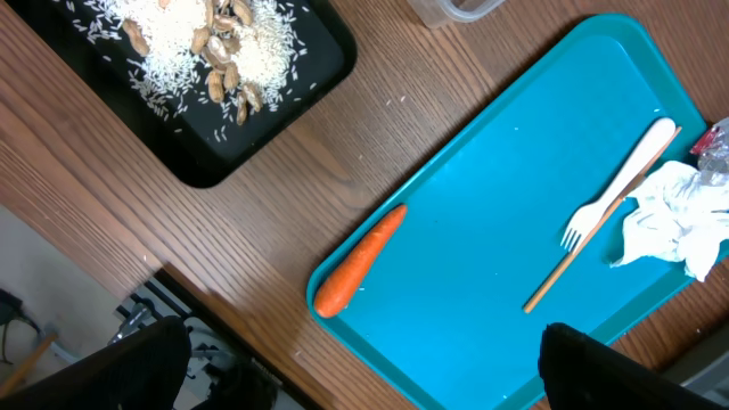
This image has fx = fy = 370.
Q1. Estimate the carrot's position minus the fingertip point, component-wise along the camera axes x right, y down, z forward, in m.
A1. (-0.029, 0.052, 0.264)

